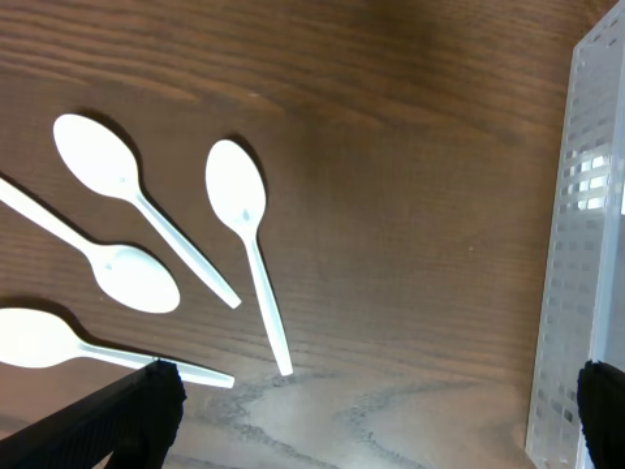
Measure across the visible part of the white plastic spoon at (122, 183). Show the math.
Physical size ≈ 17.2 cm
Edges: (58, 118), (239, 300)
Size in pixels = √((239 - 58)² + (300 - 118)²) = 257 px
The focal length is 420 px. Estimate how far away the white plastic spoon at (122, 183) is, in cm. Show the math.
Depth = focal length · physical size / size in pixels = 420 · 17.2 / 257 = 28.1 cm
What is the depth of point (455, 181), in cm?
31.7
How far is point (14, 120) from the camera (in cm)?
28.5
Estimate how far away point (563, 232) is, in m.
0.303
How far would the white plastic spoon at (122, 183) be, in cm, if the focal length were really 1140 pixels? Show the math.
Depth = focal length · physical size / size in pixels = 1140 · 17.2 / 257 = 76.3 cm
